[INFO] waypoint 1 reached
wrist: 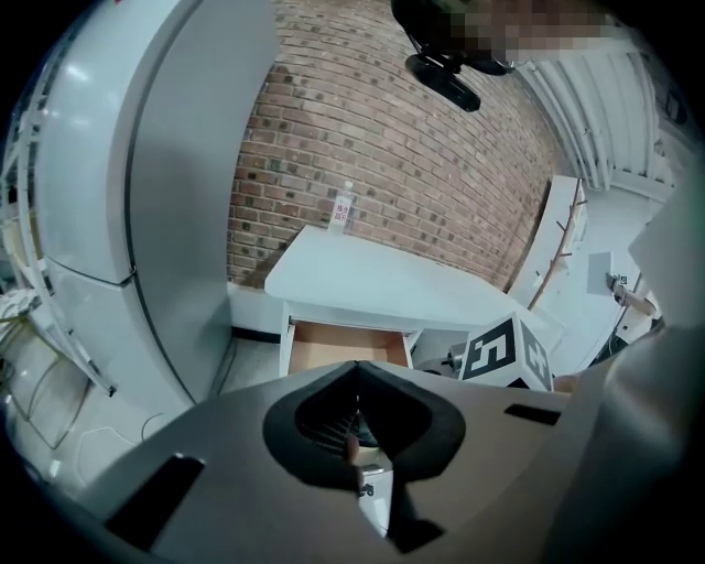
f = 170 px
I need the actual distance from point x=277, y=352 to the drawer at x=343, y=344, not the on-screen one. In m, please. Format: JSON {"answer_m": 0.674}
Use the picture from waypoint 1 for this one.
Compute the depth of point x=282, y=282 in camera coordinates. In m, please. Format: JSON {"answer_m": 0.232}
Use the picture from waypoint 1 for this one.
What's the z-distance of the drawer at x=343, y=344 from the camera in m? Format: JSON {"answer_m": 0.431}
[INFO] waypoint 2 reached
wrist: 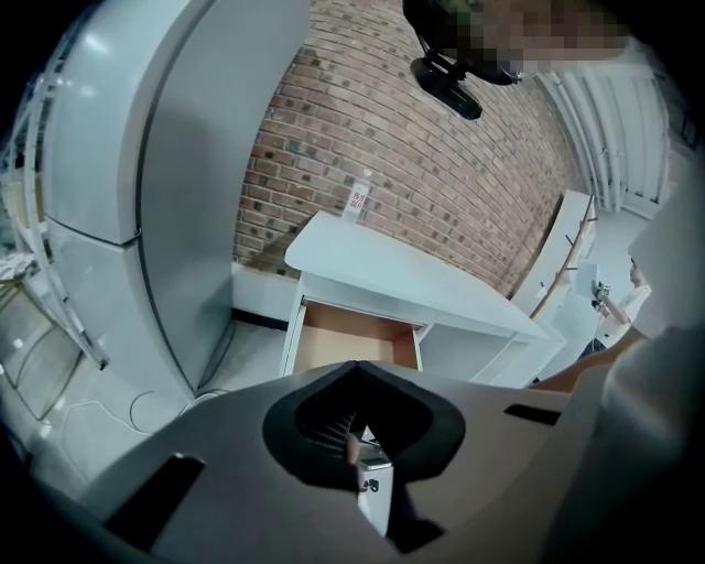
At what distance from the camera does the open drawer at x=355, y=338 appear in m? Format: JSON {"answer_m": 0.434}
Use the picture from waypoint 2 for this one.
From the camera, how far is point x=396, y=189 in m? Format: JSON {"answer_m": 0.696}
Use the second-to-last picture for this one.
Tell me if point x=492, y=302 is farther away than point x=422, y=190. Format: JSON {"answer": false}
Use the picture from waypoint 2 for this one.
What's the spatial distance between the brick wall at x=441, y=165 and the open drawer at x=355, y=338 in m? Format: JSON {"answer_m": 0.859}
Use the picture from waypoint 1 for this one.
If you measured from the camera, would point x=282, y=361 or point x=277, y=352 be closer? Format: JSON {"answer": "point x=282, y=361"}
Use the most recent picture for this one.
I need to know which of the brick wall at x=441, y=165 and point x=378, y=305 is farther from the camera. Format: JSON {"answer": "brick wall at x=441, y=165"}
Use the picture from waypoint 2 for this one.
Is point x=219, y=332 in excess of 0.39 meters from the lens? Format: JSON {"answer": true}
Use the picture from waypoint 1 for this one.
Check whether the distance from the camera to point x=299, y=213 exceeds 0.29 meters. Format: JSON {"answer": true}
